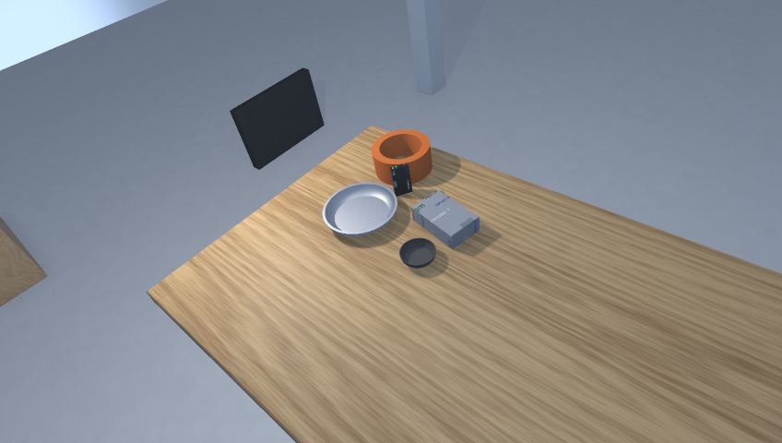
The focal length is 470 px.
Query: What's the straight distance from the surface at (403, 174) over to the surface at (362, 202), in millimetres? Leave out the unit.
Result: 85
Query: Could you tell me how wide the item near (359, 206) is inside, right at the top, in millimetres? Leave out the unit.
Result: 116
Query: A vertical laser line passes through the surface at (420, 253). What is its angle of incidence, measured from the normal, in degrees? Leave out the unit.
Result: 0
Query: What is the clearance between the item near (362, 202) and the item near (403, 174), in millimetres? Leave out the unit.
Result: 8
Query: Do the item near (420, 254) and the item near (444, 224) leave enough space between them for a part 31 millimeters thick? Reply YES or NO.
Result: NO
